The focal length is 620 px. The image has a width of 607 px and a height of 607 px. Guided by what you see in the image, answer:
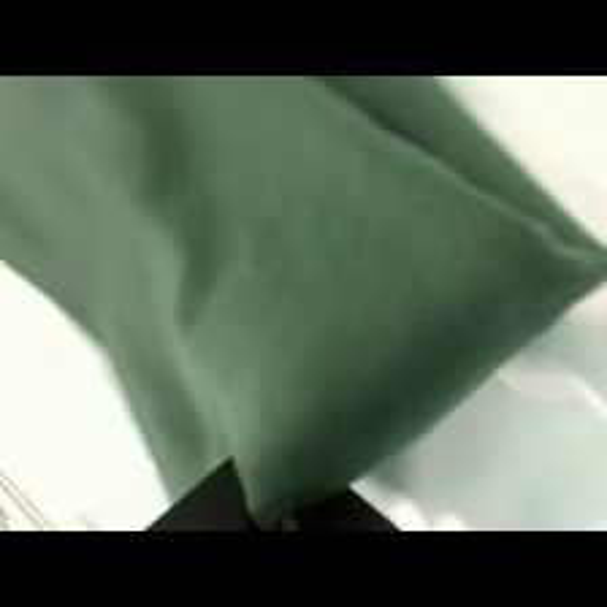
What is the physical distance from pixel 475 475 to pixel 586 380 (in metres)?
0.047

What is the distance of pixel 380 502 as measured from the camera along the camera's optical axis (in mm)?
211

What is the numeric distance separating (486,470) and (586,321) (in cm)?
5.3

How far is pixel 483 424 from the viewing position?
0.553 feet

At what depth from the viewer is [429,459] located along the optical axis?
0.189 meters

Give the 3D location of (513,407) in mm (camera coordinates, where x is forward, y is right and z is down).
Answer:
(159, 64, 18)

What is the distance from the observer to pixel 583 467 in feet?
0.484

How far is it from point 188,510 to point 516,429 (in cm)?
8.6

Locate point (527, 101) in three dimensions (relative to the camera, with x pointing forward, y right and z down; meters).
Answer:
(0.126, 0.053, -0.047)

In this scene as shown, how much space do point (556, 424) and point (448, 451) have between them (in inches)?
1.50

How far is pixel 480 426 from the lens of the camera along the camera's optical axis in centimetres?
16.9

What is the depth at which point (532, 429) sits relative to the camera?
6.14 inches

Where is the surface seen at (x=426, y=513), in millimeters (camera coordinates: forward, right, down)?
(196, 51, 56)

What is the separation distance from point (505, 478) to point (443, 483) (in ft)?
0.077

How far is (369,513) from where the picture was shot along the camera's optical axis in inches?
5.48

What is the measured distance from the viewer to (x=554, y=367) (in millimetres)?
147

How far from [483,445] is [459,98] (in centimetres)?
9.0

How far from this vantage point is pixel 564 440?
0.490ft
